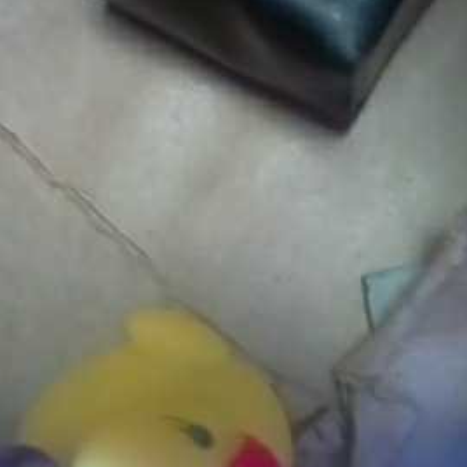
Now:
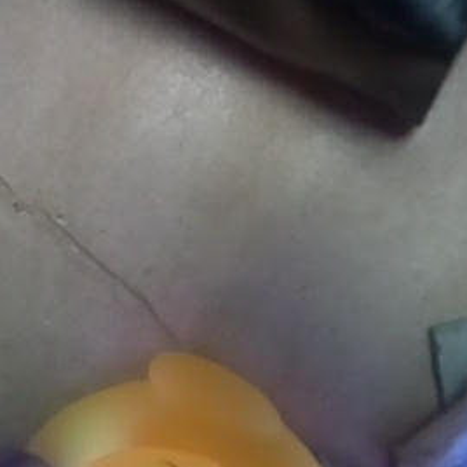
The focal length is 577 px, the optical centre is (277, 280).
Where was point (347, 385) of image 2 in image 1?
[300, 320]
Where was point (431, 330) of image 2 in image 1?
[363, 276]
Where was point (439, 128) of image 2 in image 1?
[367, 129]
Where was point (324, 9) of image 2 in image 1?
[274, 40]
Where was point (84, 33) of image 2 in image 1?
[108, 59]
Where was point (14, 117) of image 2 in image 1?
[54, 119]
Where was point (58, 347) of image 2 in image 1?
[80, 290]
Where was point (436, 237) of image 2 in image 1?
[365, 209]
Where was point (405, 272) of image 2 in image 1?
[342, 234]
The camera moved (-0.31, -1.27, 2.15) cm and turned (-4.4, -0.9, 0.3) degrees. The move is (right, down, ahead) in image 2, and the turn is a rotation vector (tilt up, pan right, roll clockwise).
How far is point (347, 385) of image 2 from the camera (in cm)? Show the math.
Match in image 1: (300, 320)
Lens distortion: small
Corrected for the turn = (300, 320) rotated by (4.4, 0.9, -0.3) degrees = (309, 275)
Disparity in y = 275 - 385 = -110 px
Pixels from centre = 275 - 280 = -5 px
Depth = (focal length * move down - pixels from centre * move ahead) / disparity = (577 * (-1.27) - (-5) * 2.15) / (-110) = (-732.79 - (-10.75)) / (-110) = -722.04 / (-110) = 6.6 cm
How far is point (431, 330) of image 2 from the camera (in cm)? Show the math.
Match in image 1: (363, 276)
Lens distortion: small
Corrected for the turn = (363, 276) rotated by (4.4, 0.9, -0.3) degrees = (372, 231)
Disparity in y = 231 - 330 = -99 px
Pixels from centre = 231 - 280 = -49 px
Depth = (focal length * move down - pixels from centre * move ahead) / disparity = (577 * (-1.27) - (-49) * 2.15) / (-99) = (-732.79 - (-105.35)) / (-99) = -627.44 / (-99) = 6.3 cm
